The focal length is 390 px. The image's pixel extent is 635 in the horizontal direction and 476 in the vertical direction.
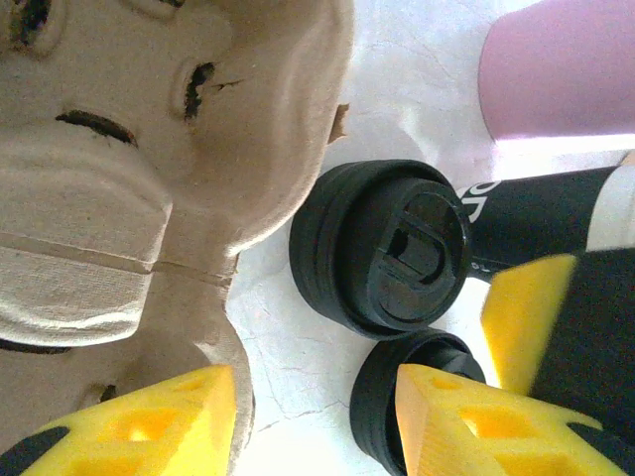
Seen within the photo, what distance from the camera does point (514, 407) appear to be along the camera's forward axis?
69mm

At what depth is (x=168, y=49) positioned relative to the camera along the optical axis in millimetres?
125

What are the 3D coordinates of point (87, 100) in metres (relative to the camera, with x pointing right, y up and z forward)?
(-0.066, 0.041, 0.114)

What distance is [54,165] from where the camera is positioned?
0.078 meters

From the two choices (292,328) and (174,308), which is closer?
(174,308)

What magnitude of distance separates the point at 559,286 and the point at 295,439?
17.7 cm

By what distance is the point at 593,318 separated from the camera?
2.74 inches

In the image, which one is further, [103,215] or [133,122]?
[133,122]

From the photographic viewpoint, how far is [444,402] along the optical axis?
0.071 m

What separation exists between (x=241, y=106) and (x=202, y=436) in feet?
0.286

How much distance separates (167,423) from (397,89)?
0.696 feet

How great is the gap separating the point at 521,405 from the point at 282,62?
9.9cm

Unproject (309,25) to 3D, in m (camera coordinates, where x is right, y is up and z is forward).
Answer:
(-0.001, 0.061, 0.110)

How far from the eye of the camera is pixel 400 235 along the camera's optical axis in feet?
0.559

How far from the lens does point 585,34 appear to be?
214 millimetres

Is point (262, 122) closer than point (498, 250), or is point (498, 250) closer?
point (262, 122)

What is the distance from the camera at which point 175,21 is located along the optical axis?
0.406ft
